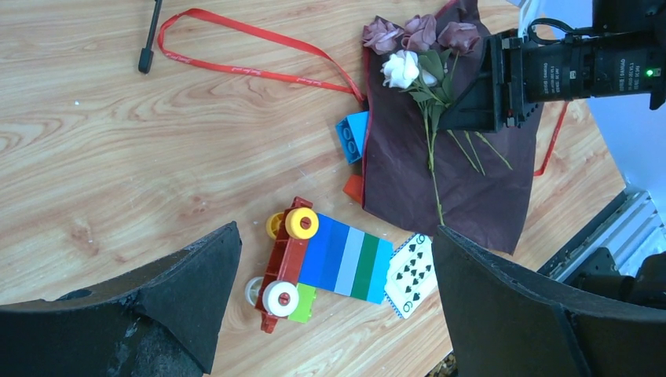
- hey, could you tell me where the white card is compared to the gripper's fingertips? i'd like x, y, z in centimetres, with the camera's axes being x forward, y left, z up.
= (24.4, -8.7, -8.4)
